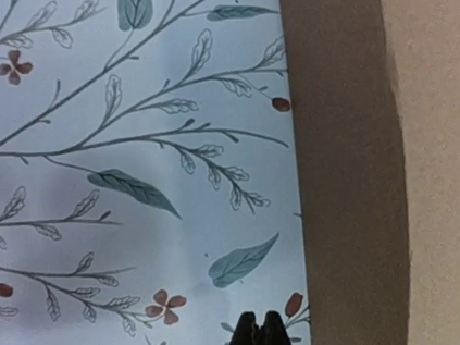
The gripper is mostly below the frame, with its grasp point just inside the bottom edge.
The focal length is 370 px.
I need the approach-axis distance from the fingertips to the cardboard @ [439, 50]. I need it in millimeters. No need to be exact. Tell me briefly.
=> Around 38 millimetres to go.
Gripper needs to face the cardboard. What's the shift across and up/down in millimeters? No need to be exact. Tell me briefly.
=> 53 millimetres right and 68 millimetres up, then it's aligned.
